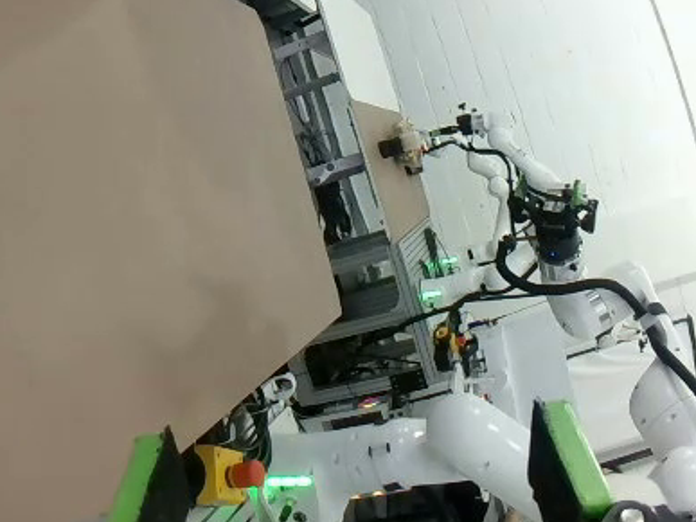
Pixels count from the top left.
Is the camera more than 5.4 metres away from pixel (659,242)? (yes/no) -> No.
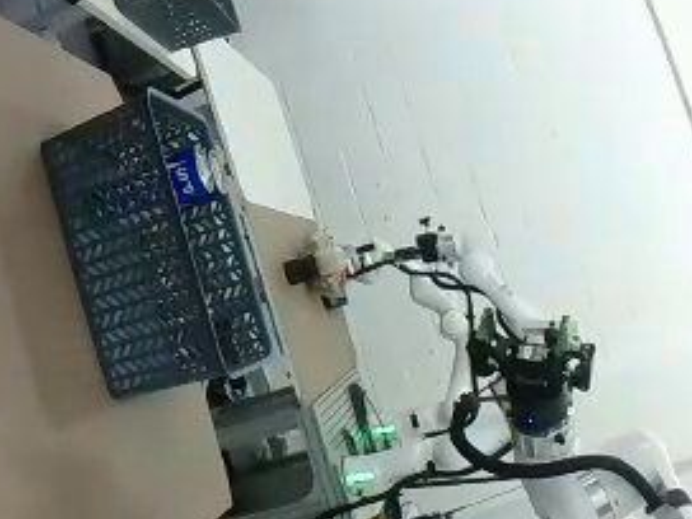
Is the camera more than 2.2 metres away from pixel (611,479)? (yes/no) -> No.
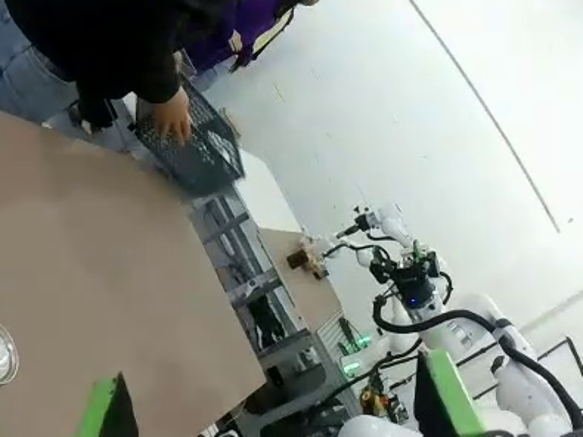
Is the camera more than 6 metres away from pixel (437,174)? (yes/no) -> No.
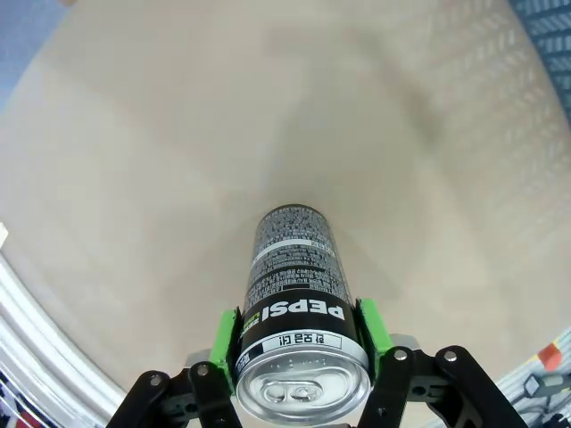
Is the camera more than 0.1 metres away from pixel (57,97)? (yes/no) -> Yes.
